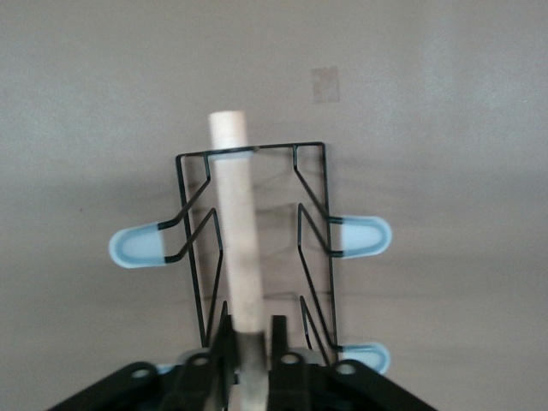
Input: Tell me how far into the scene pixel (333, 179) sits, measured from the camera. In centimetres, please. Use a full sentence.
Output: The distance from the camera to pixel (333, 179) is 30.4 centimetres.
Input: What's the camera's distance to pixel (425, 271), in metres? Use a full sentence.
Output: From the viewpoint of this photo, pixel (425, 271) is 0.318 metres away.
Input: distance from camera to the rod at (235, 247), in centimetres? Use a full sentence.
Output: Relative to the camera, the rod at (235, 247) sits at a depth of 13.4 centimetres.
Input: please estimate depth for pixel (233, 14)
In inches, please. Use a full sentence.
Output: The estimated depth of pixel (233, 14) from the camera is 11.0 inches.
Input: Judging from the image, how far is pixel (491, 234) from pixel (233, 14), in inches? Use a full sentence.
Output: In the real scene, pixel (491, 234) and pixel (233, 14) are separated by 12.1 inches, point to point.
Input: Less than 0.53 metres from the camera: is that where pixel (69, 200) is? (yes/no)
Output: Yes
